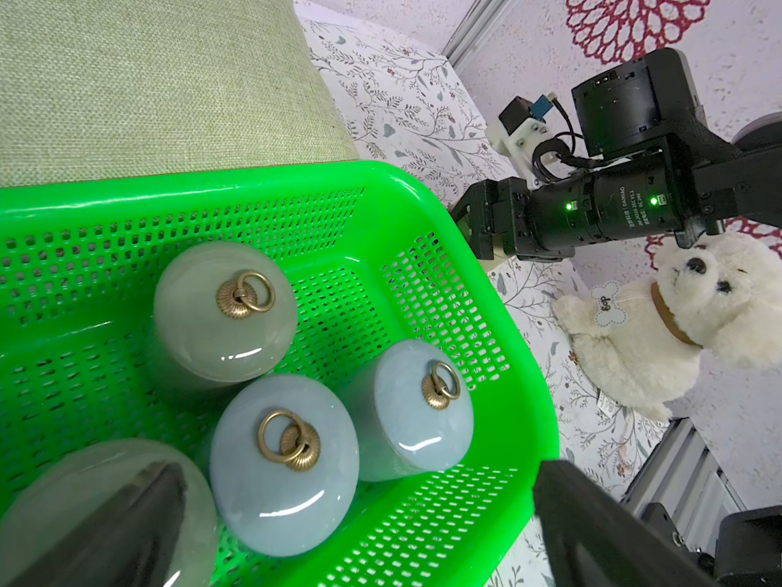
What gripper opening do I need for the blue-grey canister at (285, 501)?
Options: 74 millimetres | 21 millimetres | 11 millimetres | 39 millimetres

74 millimetres

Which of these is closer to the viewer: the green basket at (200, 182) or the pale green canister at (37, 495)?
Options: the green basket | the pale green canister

the pale green canister

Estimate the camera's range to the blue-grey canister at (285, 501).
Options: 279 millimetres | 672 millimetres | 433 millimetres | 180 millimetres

180 millimetres

